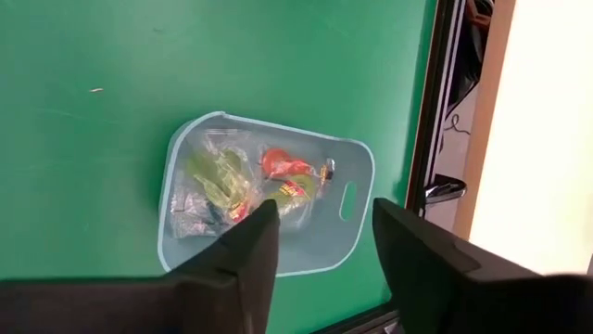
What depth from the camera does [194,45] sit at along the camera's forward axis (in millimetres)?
206

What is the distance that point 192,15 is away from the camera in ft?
0.661

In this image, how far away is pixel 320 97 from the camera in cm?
27.1

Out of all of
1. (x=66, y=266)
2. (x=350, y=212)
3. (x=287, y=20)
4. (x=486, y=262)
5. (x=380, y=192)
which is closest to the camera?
(x=486, y=262)

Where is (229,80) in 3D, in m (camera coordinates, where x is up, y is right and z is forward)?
(0.064, -0.049, 0.224)

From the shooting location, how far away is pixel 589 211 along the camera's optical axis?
700 mm

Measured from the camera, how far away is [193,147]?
211 millimetres

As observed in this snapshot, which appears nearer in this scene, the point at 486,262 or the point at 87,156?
the point at 486,262

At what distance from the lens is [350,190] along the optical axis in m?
0.256

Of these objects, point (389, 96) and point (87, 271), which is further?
point (389, 96)

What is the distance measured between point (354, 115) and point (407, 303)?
23.6 centimetres

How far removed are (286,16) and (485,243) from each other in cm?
43.6

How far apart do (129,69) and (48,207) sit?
0.098 meters

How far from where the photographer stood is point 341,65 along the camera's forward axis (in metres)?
0.277

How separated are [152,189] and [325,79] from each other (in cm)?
17.0

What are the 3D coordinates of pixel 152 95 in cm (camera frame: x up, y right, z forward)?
(4.7, -9.5, 19.9)

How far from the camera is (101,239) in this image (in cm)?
20.0
